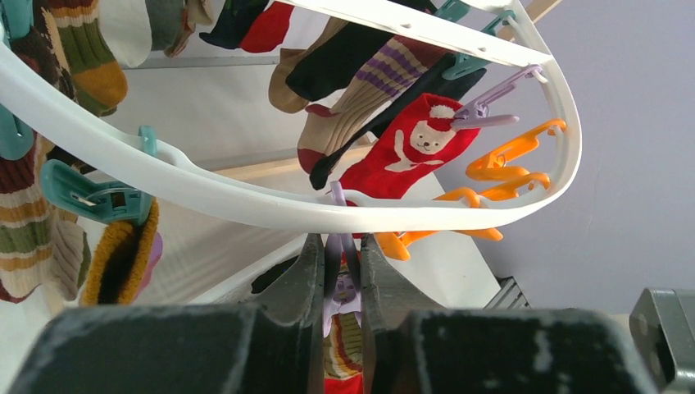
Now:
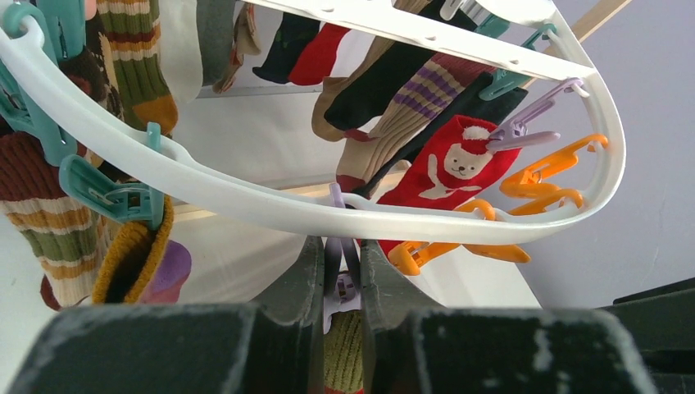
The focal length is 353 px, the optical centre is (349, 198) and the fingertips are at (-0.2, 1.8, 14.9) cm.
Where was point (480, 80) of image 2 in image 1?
[444, 62]
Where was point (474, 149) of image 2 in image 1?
[440, 127]
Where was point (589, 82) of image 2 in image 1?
[547, 68]
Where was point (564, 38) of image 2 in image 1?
[522, 24]
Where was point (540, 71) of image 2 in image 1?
[505, 58]
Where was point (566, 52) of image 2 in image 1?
[525, 38]
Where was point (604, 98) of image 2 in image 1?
[560, 83]
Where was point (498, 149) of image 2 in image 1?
[462, 128]
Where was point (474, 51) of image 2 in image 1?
[445, 38]
